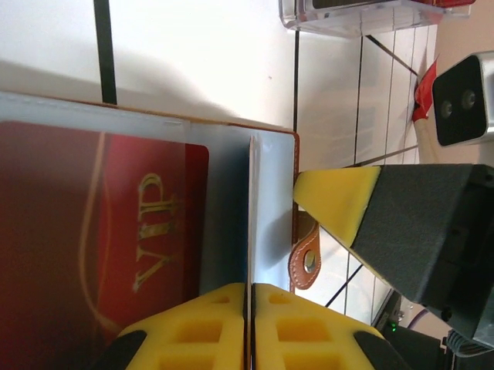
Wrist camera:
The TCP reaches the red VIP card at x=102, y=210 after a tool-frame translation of 34 millimetres left, 37 millimetres up and 10 millimetres back.
